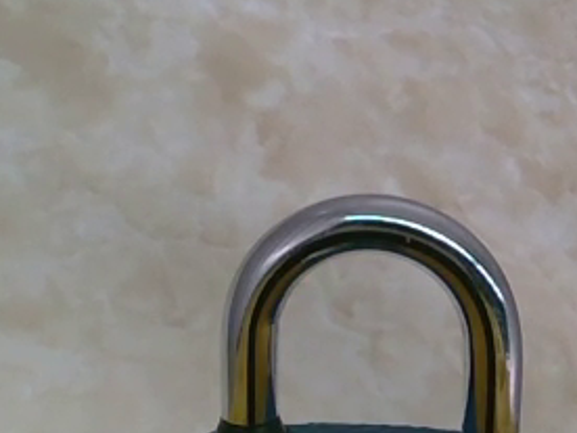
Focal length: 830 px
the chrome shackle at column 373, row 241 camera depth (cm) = 8
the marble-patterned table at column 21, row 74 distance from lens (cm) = 41
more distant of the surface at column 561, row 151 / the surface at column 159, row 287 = surface at column 561, row 151
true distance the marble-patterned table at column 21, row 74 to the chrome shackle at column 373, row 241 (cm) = 36
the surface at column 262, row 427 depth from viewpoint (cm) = 9
